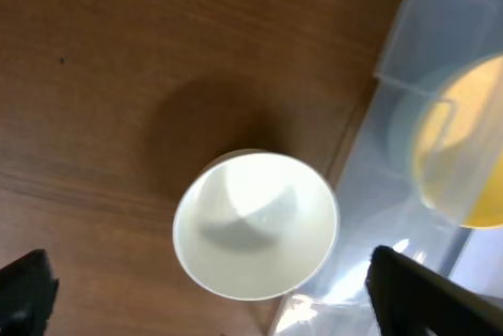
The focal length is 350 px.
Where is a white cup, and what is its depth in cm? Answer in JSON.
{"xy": [257, 218], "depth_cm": 29.8}
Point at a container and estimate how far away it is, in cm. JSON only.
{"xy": [475, 16], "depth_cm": 26.0}
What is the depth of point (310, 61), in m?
0.264
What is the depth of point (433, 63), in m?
0.267
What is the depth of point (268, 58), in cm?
26.1
